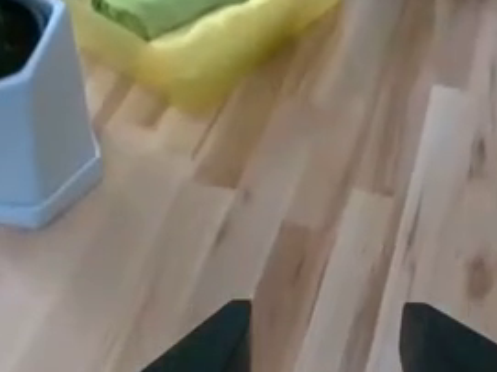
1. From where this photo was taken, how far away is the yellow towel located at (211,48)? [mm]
Measured from the camera, the yellow towel located at (211,48) is 518 millimeters away.
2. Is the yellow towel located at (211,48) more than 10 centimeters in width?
no
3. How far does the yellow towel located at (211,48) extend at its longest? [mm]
Judging from the image, the yellow towel located at (211,48) is about 152 millimeters long.
